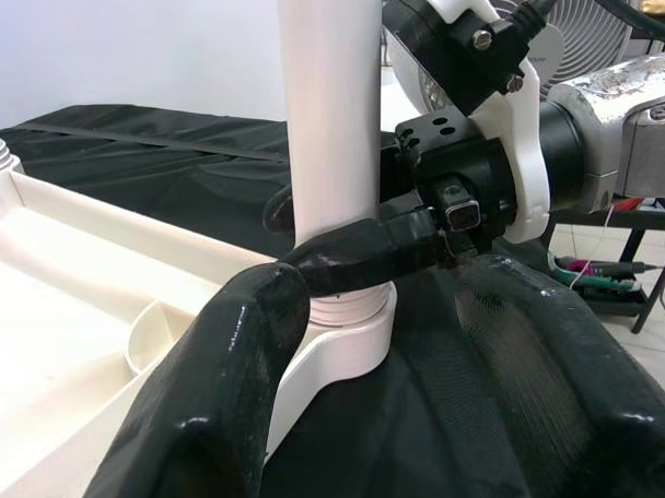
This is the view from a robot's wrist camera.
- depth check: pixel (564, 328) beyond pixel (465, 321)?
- no
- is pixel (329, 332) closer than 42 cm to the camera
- yes
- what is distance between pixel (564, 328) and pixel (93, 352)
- The distance is about 21.8 cm.
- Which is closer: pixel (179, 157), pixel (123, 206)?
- Going with pixel (123, 206).
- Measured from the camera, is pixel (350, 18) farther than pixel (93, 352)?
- no
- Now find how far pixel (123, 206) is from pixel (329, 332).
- Approximately 21.6 cm.
